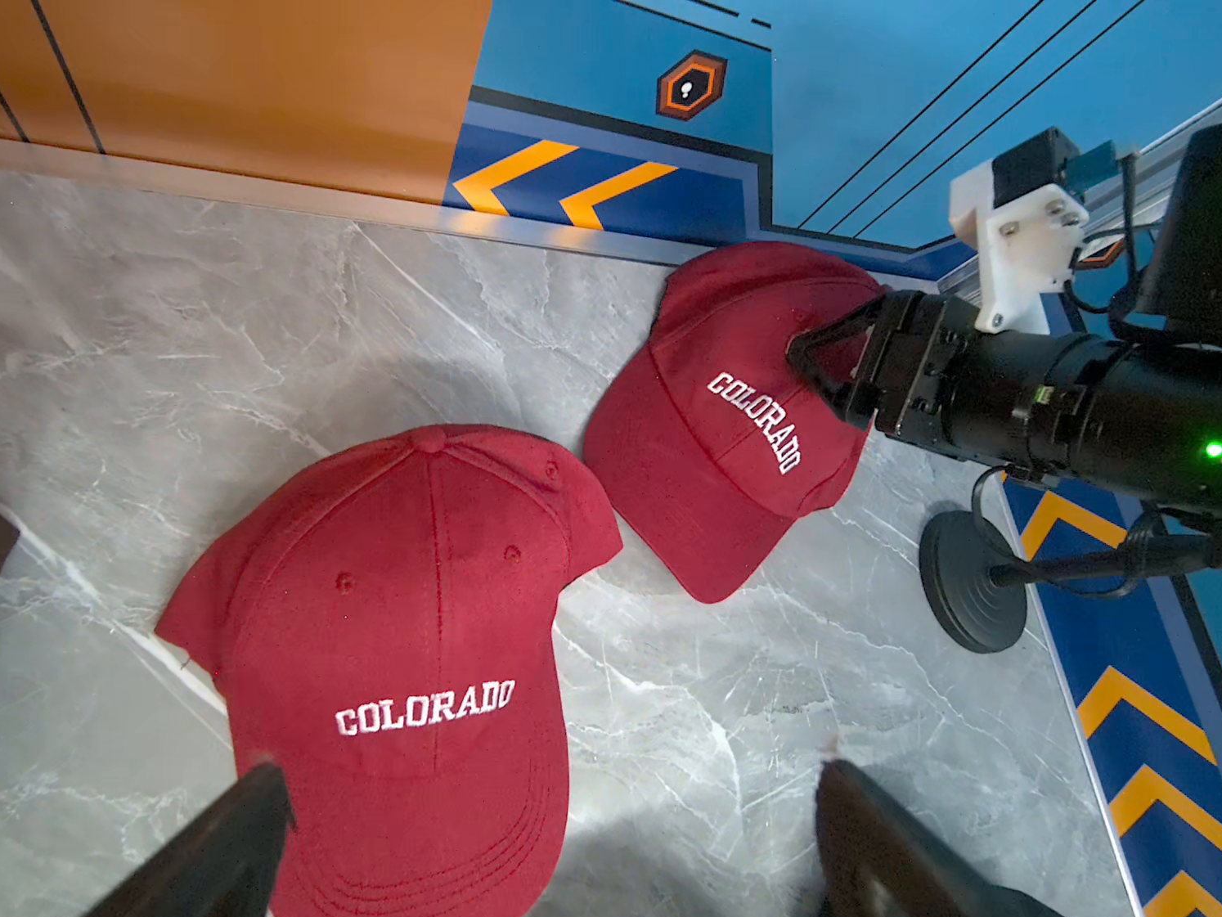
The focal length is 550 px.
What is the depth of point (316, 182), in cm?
36.8
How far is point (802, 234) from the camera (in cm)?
51.2
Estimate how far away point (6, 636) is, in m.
0.242
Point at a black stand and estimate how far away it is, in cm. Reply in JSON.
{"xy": [974, 584], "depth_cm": 46.1}
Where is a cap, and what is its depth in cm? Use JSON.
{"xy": [363, 615], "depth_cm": 21.5}
